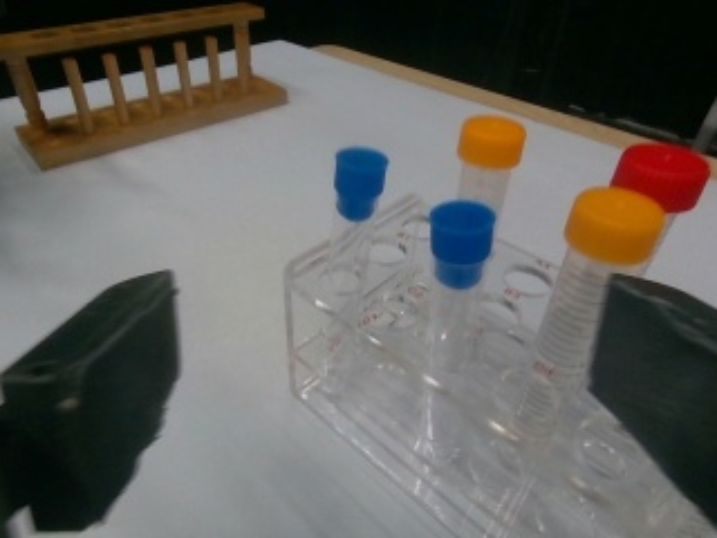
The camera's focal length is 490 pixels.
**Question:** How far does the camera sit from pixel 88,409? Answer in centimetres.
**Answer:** Approx. 5.9 cm

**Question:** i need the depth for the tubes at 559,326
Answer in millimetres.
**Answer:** Approx. 143 mm

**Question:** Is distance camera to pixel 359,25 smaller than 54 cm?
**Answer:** No

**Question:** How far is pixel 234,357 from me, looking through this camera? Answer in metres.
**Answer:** Approx. 0.234 m

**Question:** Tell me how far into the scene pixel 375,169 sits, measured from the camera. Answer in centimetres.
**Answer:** Approx. 14.4 cm

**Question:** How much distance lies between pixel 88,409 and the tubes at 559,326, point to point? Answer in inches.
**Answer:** Approx. 4.9 in

